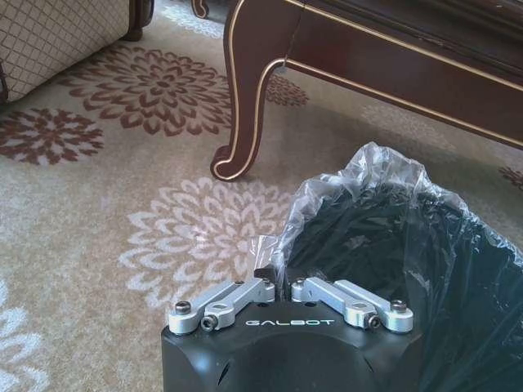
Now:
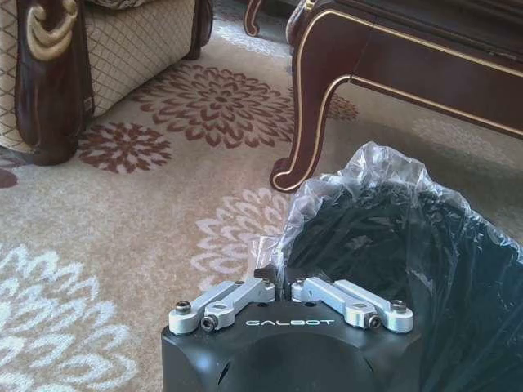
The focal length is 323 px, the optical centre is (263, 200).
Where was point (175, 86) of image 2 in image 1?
[111, 69]
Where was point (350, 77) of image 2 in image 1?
[285, 61]
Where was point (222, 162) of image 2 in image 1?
[160, 150]
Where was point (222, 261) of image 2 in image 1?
[155, 256]
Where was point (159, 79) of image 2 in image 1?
[93, 61]
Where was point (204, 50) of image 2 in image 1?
[147, 31]
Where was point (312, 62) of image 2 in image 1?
[244, 44]
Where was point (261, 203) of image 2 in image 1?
[201, 193]
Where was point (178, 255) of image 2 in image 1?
[105, 252]
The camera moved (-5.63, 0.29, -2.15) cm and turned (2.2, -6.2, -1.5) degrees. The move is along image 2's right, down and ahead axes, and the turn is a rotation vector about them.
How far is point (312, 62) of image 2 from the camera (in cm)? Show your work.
Match in image 1: (244, 44)
Lens distortion: small
Without the rotation = (244, 44) rotated by (-2.2, 6.2, 1.5) degrees = (283, 59)
Shift in x = 283 − 312 = -29 px
Pixels from centre = 283 − 263 = 20 px
Depth = (focal length × move right − pixels from centre × move ahead) ÷ shift = (323 × (-5.63) − 20 × (-2.15)) ÷ (-29) = (-1818.49 − (-43)) ÷ (-29) = -1775.49 ÷ (-29) = 61.2 cm
